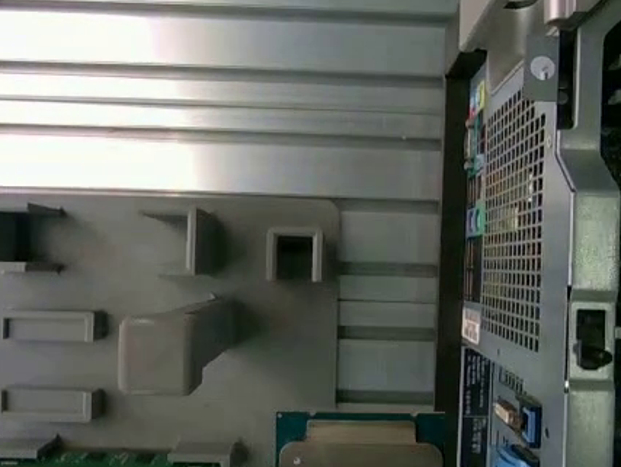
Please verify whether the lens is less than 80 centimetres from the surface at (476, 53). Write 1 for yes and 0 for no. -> 1
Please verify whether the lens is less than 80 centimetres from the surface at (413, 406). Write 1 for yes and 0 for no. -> 1
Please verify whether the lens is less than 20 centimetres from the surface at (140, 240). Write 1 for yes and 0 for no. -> 0
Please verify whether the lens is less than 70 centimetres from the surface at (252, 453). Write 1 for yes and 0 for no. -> 1
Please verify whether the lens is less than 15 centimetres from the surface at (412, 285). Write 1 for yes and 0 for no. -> 0
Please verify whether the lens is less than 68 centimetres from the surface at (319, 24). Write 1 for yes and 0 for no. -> 1
